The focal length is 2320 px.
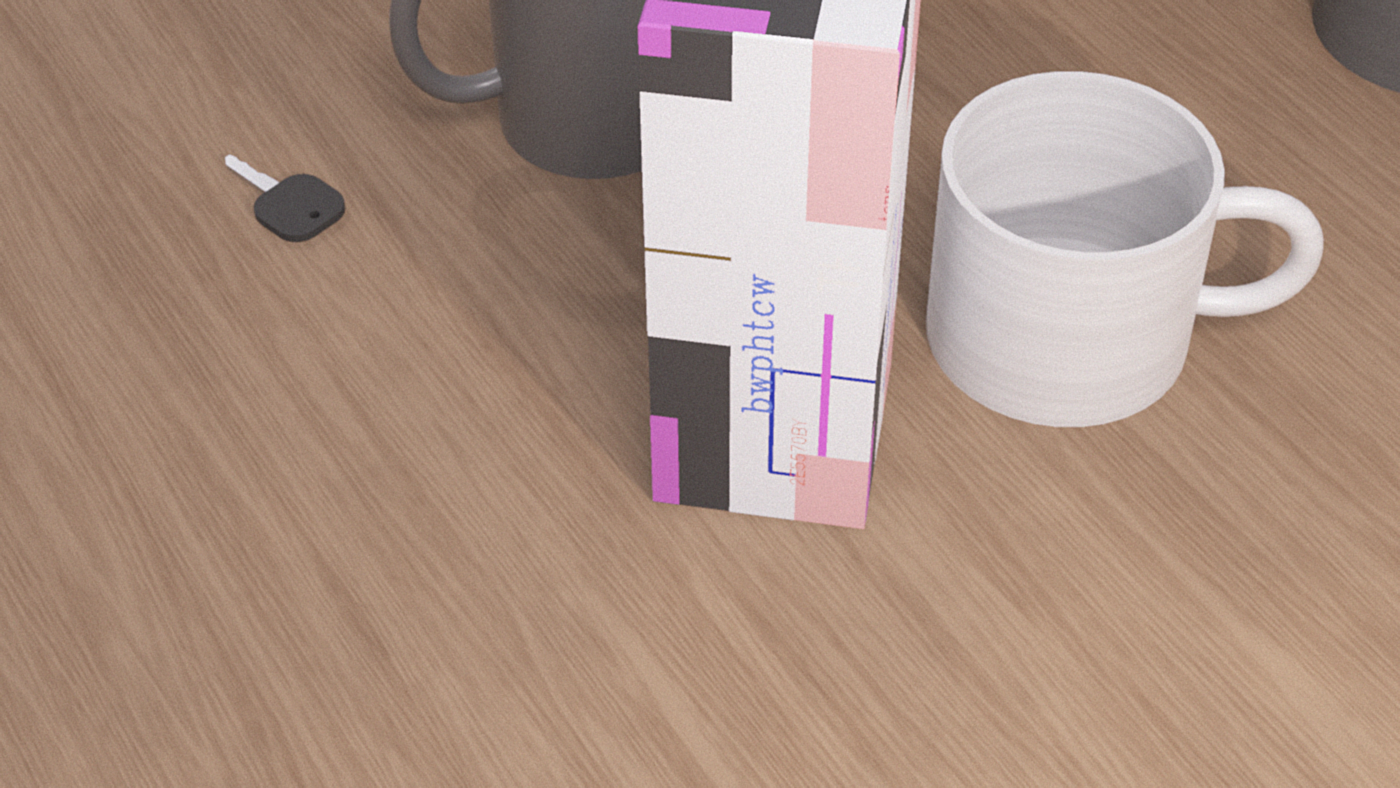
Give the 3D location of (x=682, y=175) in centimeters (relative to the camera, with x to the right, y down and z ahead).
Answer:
(-0.5, -5.9, 63.2)

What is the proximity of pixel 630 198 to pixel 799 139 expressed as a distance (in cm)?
22.4

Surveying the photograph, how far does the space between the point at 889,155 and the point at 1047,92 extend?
167 mm

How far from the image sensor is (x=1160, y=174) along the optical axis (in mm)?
770

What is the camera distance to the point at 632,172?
33.14 inches

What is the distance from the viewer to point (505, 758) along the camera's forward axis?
67.3 centimetres

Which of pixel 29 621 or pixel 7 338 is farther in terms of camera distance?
pixel 7 338

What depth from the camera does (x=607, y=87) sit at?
2.656 ft

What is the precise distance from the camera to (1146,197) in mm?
782

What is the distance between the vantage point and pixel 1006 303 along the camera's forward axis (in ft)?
2.385

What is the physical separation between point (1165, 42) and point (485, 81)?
10.36 inches

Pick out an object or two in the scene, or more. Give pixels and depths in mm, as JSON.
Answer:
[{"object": "key", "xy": [292, 203], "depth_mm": 827}, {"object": "mug", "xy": [1086, 196], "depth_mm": 796}]

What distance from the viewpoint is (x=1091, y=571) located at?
718 millimetres

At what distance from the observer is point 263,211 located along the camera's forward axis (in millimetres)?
825

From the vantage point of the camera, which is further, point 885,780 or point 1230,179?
point 1230,179

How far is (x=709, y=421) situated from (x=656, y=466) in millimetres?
29

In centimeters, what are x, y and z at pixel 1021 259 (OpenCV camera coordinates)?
(9.8, -4.1, 71.1)

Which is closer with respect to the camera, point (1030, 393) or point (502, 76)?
point (1030, 393)
